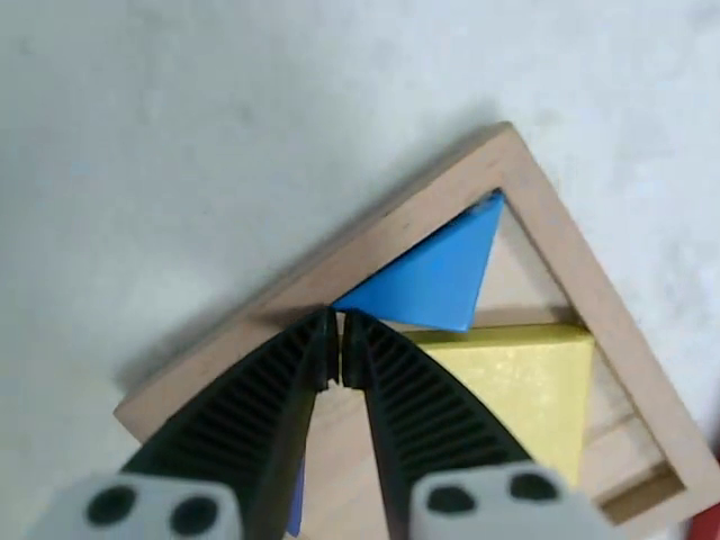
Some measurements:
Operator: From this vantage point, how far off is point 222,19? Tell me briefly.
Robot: 11.3cm or so.
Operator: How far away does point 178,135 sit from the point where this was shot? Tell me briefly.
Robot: Close to 11.9cm.
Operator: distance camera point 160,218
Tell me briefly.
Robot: 12.6cm, roughly.
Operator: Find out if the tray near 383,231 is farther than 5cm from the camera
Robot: Yes.
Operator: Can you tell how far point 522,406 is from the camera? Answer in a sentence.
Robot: I'd say 14.1cm.
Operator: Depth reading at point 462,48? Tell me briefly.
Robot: About 11.6cm from the camera.
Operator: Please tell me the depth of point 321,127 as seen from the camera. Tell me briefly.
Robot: About 12.0cm.
